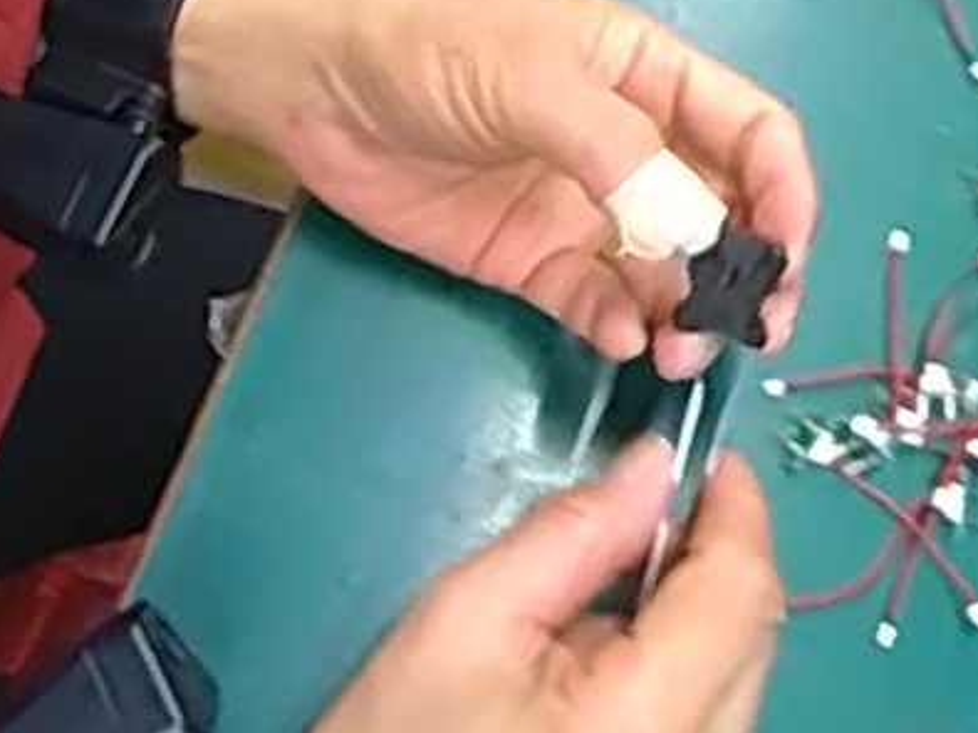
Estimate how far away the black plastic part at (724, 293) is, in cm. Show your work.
Opposite edges: (746, 230), (715, 340)
Physical span ≈ 2.4 cm
Span in pixels = √((746 − 715)² + (340 − 230)²) = 114 px
Focal length ≈ 1630 px
Distance = focal length × physical span ÷ span in pixels = 1630 × 2.4 ÷ 114 = 34.3 cm
